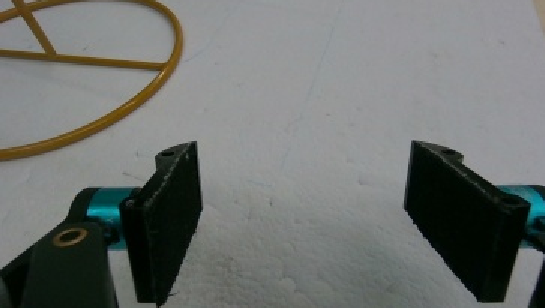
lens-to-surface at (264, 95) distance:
7.4 inches
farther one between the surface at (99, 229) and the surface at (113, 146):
The surface at (113, 146)
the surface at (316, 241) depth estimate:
5.3 inches
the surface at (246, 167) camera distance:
6.2 inches
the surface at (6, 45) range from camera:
8.9 inches
